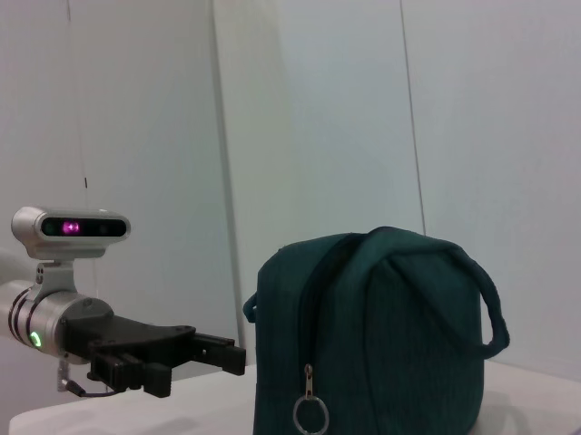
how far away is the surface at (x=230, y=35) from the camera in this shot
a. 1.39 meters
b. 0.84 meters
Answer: a.
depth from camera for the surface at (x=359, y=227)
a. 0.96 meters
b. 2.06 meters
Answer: a.
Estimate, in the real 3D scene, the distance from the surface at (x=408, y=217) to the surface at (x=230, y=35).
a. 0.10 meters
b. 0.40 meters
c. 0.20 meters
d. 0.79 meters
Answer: d.
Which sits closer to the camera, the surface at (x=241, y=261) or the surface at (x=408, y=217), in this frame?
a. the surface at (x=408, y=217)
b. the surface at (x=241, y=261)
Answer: a.
